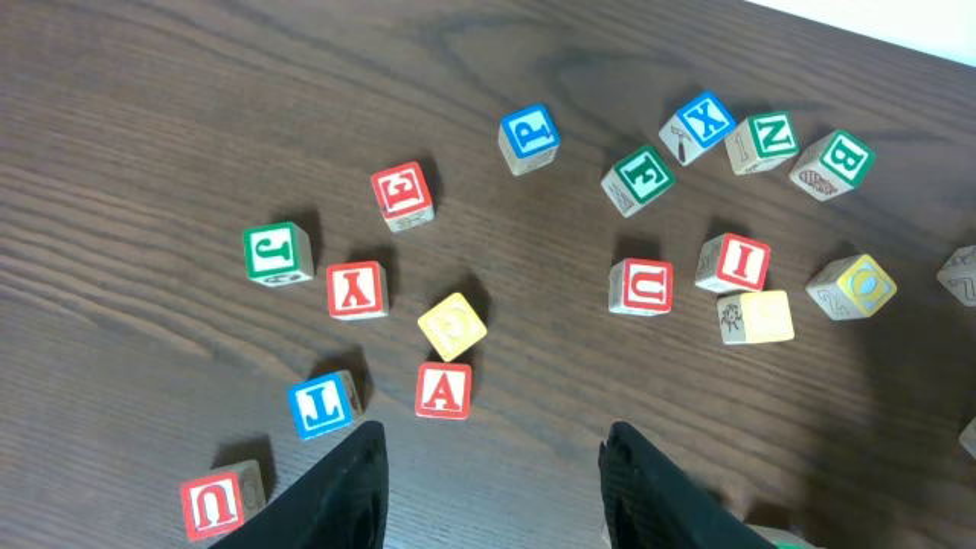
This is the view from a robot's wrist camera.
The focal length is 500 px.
Operator: Left or right: which way does the yellow cube @ column 452, row 327 travel to reach the blue-lettered cube @ column 699, row 124 in this shot?
A: right
B: left
Robot: A
Operator: For the yellow cube @ column 452, row 327 to reach the blue-lettered cube @ column 699, row 124, which vertical direction in the image does it need to move?
A: up
B: down
Robot: A
Operator: Is the yellow cube @ column 452, row 327 too wide to fit in a gripper that opens to 5 cm?
A: No
B: Yes
Robot: A
